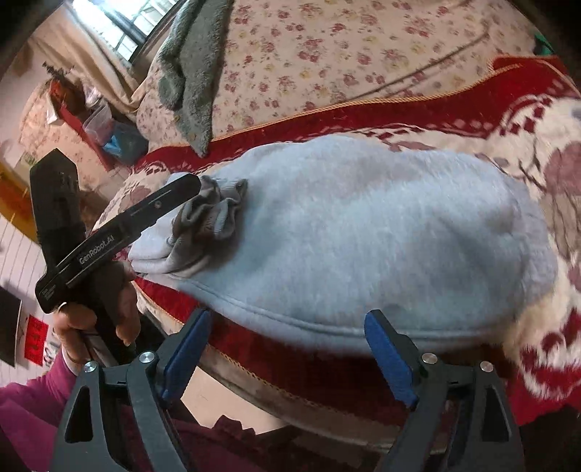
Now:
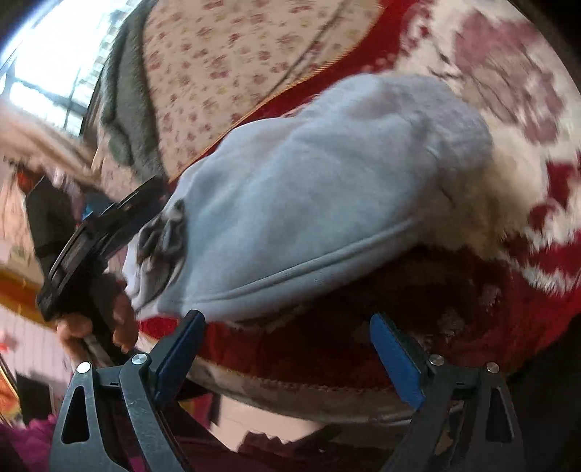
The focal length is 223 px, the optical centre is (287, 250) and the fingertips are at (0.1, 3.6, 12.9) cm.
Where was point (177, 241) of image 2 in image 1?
[229, 228]
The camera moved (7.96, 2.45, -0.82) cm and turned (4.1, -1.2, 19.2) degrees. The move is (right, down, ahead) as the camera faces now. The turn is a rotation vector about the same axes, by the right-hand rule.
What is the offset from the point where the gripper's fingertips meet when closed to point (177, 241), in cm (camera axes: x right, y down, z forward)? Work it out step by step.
Same point in image 1: (229, 228)
Lens distortion: too large to triangulate
Estimated depth ≈ 26.5 cm
Right of the camera ≈ -14.3 cm
Down from the camera ≈ -1.1 cm
Offset = (right, down, depth) − fingertips = (-14.3, -1.1, 26.5) − (0.1, 3.6, 12.9) = (-14.4, -4.7, 13.6) cm
Between the fingers? no
